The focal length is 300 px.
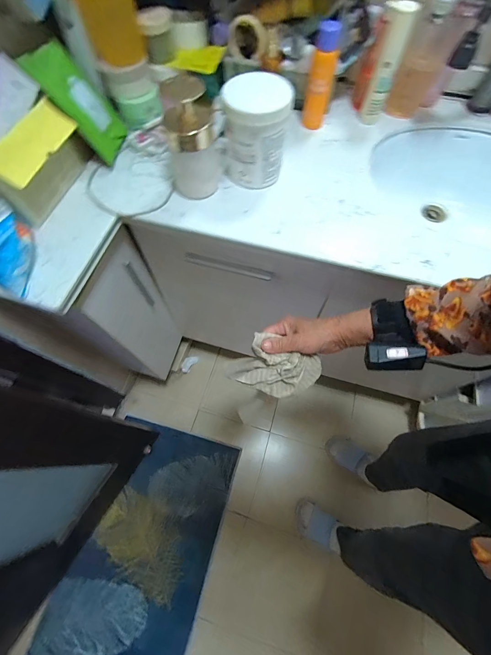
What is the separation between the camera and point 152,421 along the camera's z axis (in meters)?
1.21

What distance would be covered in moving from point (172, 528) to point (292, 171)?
1.20 metres

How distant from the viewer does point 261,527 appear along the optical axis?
1.05 metres

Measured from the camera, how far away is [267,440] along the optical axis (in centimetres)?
119.0

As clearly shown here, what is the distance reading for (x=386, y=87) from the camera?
0.59 metres

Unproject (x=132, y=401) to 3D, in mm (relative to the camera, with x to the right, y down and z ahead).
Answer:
(-471, 308, 1234)

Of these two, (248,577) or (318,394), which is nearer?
(248,577)

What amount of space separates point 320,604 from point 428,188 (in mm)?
1254

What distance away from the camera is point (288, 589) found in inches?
38.02

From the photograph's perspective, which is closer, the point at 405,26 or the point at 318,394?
the point at 405,26

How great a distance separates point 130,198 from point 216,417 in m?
0.91

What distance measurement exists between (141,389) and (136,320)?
0.35 meters

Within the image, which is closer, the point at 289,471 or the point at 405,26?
the point at 405,26

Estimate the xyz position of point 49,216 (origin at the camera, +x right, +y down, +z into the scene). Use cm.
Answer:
(-35.0, -19.8, 52.9)

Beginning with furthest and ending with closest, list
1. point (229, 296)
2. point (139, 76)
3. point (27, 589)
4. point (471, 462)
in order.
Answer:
1. point (27, 589)
2. point (229, 296)
3. point (139, 76)
4. point (471, 462)

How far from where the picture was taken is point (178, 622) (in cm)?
95.7

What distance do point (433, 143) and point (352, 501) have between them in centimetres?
111.3

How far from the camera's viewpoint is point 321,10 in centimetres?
59.1

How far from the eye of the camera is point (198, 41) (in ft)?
1.96

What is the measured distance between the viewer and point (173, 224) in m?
0.54

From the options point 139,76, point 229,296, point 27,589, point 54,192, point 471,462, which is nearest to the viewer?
point 471,462

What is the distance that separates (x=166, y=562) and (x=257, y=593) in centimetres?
32.1

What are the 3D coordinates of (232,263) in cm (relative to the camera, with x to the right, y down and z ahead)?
(-2.9, -13.6, 62.8)
